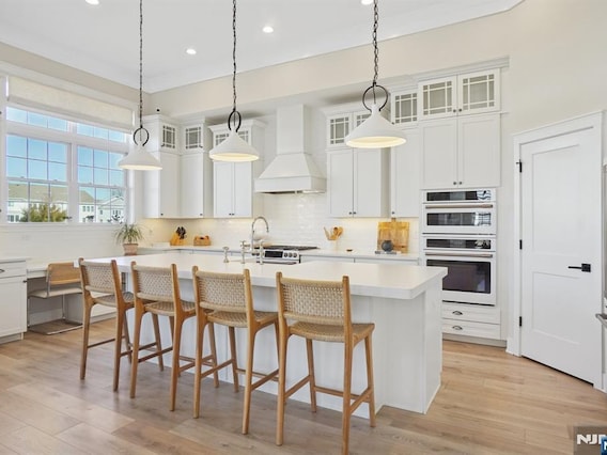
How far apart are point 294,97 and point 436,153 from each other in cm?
203

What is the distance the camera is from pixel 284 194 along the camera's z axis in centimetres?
625

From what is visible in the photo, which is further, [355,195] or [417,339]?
[355,195]

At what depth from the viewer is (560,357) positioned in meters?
3.61

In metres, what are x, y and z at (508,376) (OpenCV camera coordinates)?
(1.74, 1.26, 3.51)

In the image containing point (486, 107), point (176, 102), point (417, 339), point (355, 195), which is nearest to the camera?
point (417, 339)

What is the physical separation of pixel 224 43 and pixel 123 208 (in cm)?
298

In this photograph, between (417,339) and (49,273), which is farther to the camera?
(49,273)

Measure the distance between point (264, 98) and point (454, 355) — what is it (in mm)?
3920

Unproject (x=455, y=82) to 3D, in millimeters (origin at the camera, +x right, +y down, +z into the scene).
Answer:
(1672, -1592, 4538)

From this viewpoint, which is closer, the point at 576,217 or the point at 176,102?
the point at 576,217

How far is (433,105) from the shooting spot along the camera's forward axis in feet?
15.3

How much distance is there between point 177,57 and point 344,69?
2368mm

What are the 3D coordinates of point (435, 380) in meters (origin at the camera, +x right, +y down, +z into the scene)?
(0.99, 1.16, 3.11)

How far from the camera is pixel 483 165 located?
173 inches

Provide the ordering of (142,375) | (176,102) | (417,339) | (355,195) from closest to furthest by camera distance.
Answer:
(417,339) → (142,375) → (355,195) → (176,102)

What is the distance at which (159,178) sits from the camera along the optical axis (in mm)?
6386

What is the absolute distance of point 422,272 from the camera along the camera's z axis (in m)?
2.93

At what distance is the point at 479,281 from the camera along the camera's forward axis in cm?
438

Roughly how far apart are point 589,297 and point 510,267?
0.91 meters

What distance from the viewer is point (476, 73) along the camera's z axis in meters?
4.44

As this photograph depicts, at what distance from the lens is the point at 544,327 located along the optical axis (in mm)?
3807

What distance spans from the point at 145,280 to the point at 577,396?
132 inches
